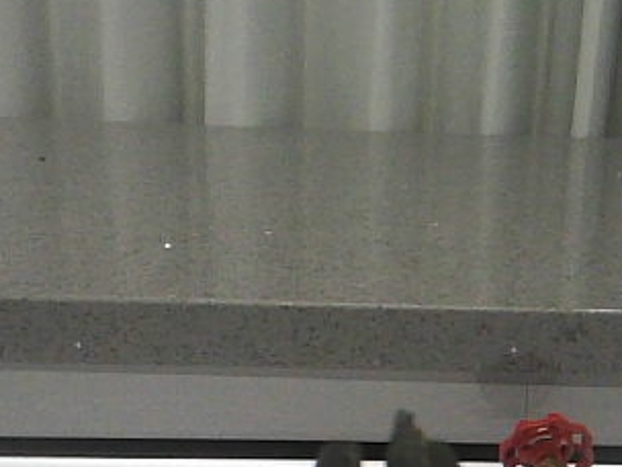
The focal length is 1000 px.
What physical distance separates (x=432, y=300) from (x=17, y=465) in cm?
25.1

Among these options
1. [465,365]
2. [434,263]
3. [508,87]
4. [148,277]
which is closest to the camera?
[465,365]

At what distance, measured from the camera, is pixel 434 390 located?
1.891 ft

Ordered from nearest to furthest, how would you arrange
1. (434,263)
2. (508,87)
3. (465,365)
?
(465,365) < (434,263) < (508,87)

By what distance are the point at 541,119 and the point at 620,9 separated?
0.508 ft

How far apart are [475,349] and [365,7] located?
0.687 metres

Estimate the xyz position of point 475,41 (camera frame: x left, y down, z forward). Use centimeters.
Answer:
(-19.3, -22.4, 117.7)

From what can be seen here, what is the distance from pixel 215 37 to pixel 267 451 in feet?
2.283

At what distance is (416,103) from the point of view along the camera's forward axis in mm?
1209

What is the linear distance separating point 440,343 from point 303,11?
721mm

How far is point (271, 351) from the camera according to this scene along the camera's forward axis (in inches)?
22.42

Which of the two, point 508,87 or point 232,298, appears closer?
point 232,298

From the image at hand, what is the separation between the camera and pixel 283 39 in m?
1.190

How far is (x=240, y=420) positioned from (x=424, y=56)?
71.2 centimetres

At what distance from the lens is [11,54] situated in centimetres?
117.5

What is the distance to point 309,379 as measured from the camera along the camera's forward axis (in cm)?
57.7

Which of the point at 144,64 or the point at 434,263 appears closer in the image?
the point at 434,263

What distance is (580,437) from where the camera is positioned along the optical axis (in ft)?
1.721

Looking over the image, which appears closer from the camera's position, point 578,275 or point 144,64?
point 578,275

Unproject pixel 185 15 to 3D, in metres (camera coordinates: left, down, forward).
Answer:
(0.145, -0.253, 1.205)

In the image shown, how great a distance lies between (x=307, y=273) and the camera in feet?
2.023

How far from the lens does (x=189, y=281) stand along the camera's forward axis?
60.0 cm

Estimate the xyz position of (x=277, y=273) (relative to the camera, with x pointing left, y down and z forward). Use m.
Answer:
(0.021, 0.025, 0.616)
